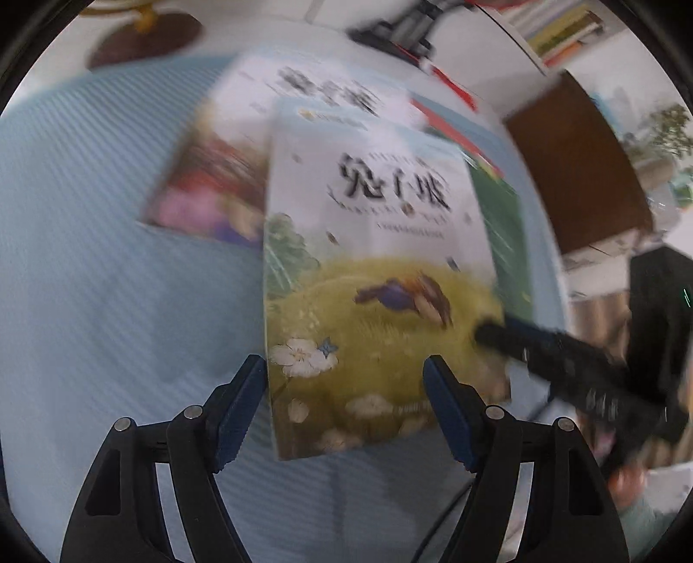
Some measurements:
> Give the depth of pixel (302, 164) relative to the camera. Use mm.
146 millimeters, roughly.
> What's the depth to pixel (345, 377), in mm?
124 millimeters from the camera.
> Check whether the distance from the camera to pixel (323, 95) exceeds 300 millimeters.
no
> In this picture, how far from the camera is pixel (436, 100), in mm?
It's 294 millimeters away.
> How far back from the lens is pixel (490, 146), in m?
I'd say 0.316 meters.
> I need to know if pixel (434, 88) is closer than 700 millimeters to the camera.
yes
